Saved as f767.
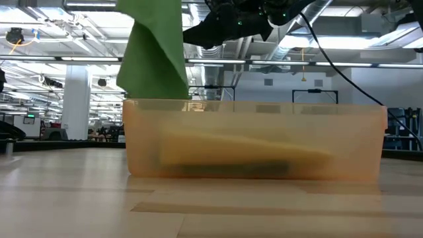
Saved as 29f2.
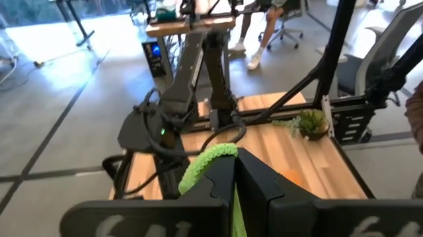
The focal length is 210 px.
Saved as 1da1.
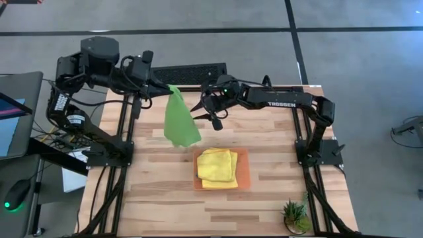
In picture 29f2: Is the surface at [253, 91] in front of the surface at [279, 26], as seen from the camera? yes
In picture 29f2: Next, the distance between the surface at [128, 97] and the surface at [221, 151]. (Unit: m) approximately 2.80 metres
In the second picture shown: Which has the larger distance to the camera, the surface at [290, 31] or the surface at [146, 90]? the surface at [290, 31]
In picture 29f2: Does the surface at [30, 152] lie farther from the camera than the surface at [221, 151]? yes
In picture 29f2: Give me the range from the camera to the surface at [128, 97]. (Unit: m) approximately 2.67 metres
